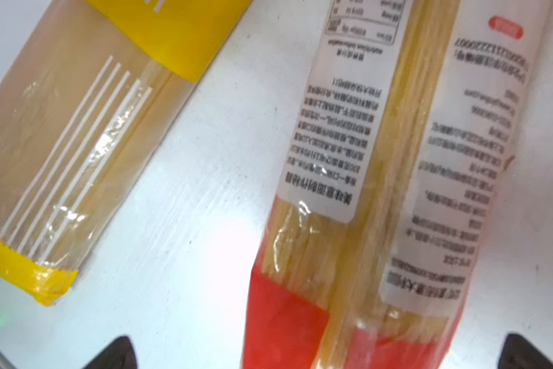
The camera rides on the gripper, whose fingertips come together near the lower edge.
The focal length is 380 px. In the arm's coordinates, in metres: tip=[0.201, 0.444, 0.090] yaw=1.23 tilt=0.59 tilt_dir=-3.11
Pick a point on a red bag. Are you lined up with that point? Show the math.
Red bag: at (427, 93)
Where the gripper would land: (338, 295)
Offset right in the picture ≈ 0.032 m
Offset up in the picture ≈ 0.068 m
Picture right, in the arm's axes = (cos(yaw), sin(yaw)) = (cos(1.23), sin(1.23)) = (0.334, 0.942)
Picture up, in the arm's axes = (-sin(yaw), cos(yaw)) = (-0.942, 0.334)
Move = offset right * picture right + offset up * picture up = 0.032 * (0.334, 0.942) + 0.068 * (-0.942, 0.334) = (-0.053, 0.053) m
New position = tip + move = (0.201, 0.444) + (-0.053, 0.053) = (0.148, 0.497) m
Distance to move = sqrt((-0.053)^2 + 0.053^2) = 0.075 m
Lined up (within 0.02 m)? 0.075 >= 0.02, so no
